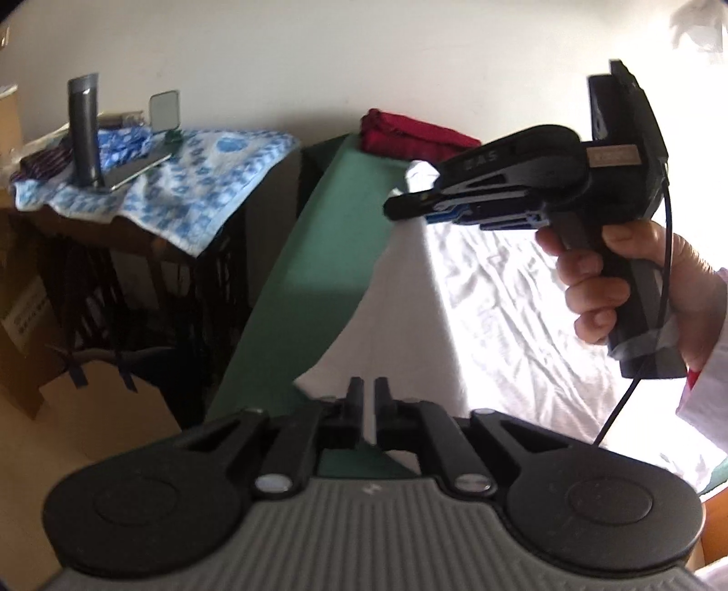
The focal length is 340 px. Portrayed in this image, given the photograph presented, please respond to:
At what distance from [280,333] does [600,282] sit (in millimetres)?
235

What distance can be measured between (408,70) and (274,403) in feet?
2.50

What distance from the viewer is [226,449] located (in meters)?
0.07

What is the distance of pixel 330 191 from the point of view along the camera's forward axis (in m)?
0.48

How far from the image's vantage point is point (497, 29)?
54.5 centimetres

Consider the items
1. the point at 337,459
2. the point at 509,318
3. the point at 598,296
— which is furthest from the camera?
the point at 509,318

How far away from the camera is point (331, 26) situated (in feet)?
1.86

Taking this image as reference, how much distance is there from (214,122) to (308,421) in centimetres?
90.9

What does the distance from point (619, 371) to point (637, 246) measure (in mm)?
222

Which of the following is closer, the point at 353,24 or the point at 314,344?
the point at 314,344

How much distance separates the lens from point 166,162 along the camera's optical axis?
0.52 metres

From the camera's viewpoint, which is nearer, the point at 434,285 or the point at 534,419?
the point at 434,285

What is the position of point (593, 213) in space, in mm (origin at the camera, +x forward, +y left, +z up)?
(164, -131, 55)

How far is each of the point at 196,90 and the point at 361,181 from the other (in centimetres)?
58.3

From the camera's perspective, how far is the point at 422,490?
0.06 meters

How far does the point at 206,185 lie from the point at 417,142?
41.3 centimetres

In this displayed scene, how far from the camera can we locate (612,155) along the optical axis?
131 mm

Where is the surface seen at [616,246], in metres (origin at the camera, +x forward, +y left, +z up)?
(0.149, -0.135, 0.033)

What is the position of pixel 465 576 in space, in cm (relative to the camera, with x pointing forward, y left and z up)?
(3.8, -1.4, -4.1)

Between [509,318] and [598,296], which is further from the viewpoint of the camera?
[509,318]

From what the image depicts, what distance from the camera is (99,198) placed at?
0.39 meters

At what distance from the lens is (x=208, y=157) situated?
0.54 meters

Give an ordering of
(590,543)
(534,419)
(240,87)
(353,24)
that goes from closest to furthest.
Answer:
(590,543), (534,419), (353,24), (240,87)
